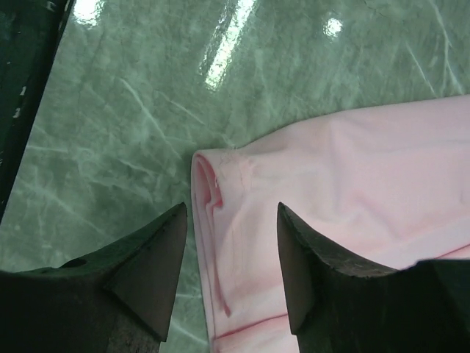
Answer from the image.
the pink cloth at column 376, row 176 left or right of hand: right
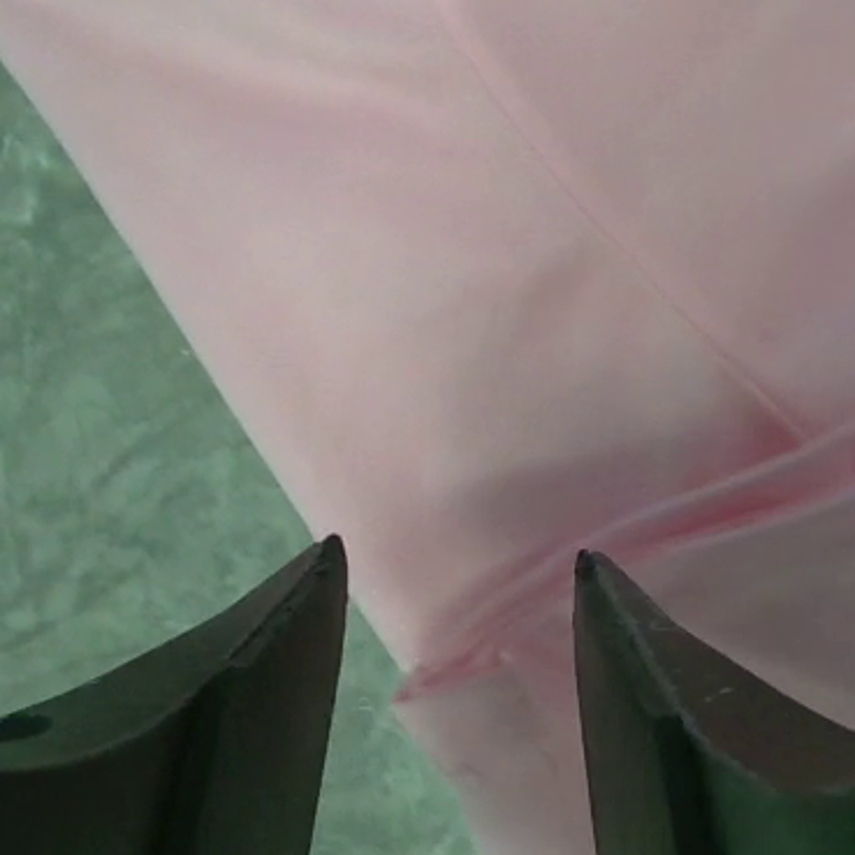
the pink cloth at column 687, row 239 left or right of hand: right
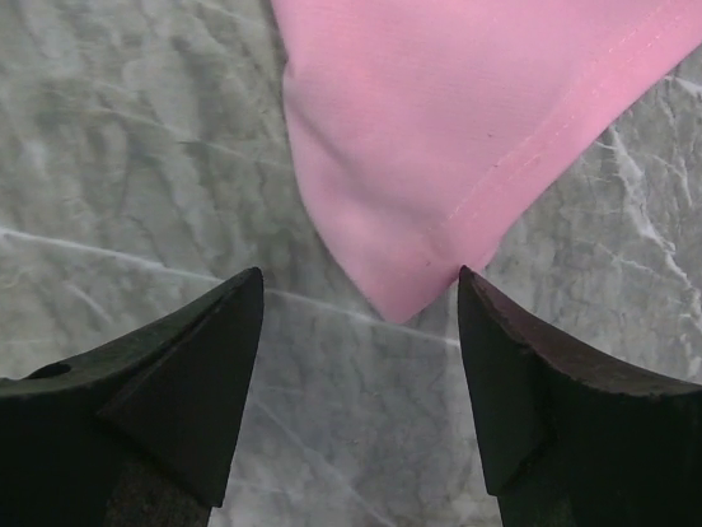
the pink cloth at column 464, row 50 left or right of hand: right
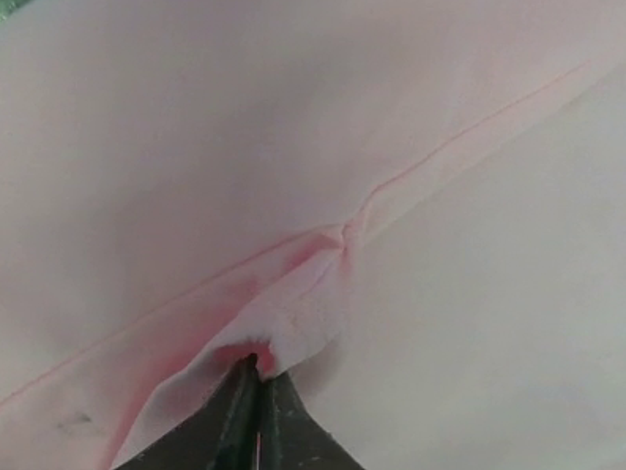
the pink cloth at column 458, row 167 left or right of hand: right
